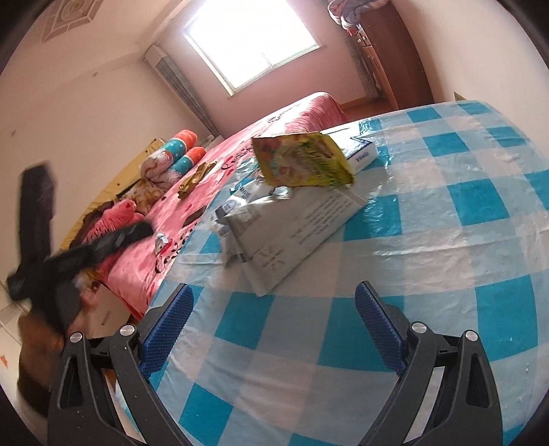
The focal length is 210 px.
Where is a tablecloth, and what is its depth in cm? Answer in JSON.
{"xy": [429, 274], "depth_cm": 12.3}
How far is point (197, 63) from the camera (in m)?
2.218
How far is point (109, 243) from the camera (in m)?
0.123
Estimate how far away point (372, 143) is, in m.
0.235
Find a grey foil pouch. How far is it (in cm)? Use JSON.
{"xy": [292, 237], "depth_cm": 19.2}
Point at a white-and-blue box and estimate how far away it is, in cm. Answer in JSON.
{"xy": [360, 151], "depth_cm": 23.5}
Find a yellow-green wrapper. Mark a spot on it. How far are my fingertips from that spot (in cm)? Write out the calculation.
Where the fingertips would meet: at (278, 285), depth: about 12.9 cm
Yellow-green wrapper: at (305, 161), depth: about 18.8 cm
Ahead = object depth - fingertip depth = 18.8 - 12.9 = 5.9 cm
Right of the fingertips: about 2.6 cm
Down from the fingertips: about -9.7 cm
Total distance = sqrt(ahead^2 + right^2 + down^2) = sqrt(5.9^2 + 2.6^2 + (-9.7)^2) = 11.6 cm
